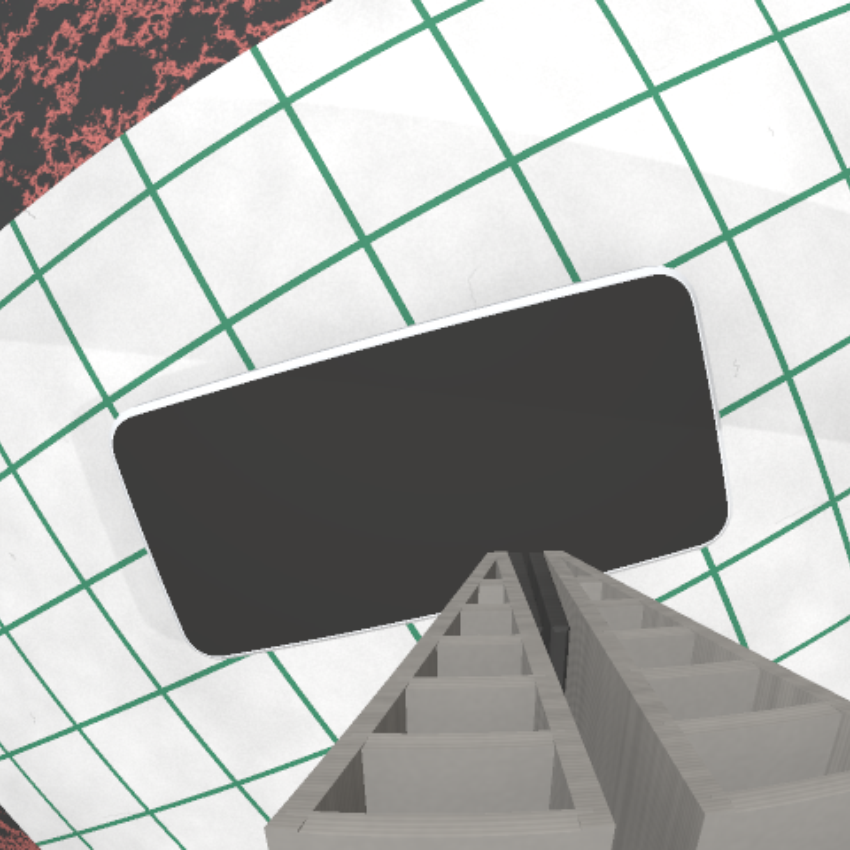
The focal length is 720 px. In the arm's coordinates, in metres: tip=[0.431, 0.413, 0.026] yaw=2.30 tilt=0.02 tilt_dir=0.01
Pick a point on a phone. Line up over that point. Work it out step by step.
Phone: at (429, 463)
Going straight down, the gripper lands at: (497, 465)
Gap right in the image ~ -0.016 m
Gap up in the image ~ 0.001 m
Image right, in the arm's axes = (cos(yaw), sin(yaw)) = (cos(2.30), sin(2.30)) = (-0.666, 0.746)
Image up, in the arm's axes = (-sin(yaw), cos(yaw)) = (-0.746, -0.666)
Move = gap right * image right + gap up * image up = -0.016 * (-0.666, 0.746) + 0.001 * (-0.746, -0.666) = (0.010, -0.013) m
New position = tip + move = (0.431, 0.413) + (0.010, -0.013) = (0.441, 0.400) m
Length of the move = sqrt(0.010**2 + (-0.013)**2) = 0.016 m
Lined up to begin with (within 0.02 m)? 0.016 < 0.02, so yes
